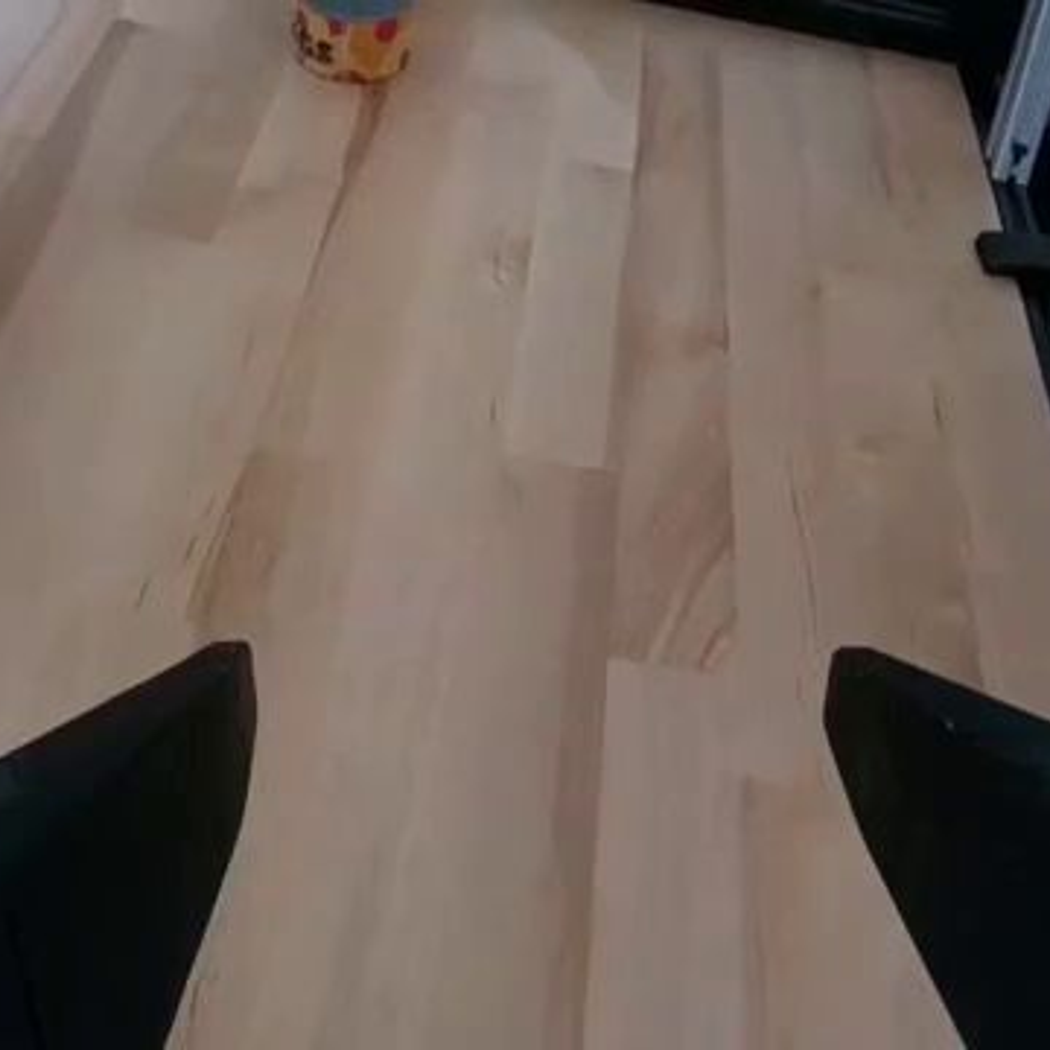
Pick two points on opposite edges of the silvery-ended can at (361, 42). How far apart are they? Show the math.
Real span ≈ 5.6 cm
Endpoints: (296, 42), (406, 42)
Span in the image = 406 - 296 = 110 px
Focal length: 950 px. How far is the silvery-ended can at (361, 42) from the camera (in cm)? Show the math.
Distance from the camera = focal length * real span / span in the image = 950 * 5.6 / 110 = 48.4 cm
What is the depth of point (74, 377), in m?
0.363
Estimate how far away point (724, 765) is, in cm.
31.6
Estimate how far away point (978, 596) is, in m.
0.366
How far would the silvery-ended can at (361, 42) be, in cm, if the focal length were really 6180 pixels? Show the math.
Distance from the camera = focal length * real span / span in the image = 6180 * 5.6 / 110 = 314.6 cm
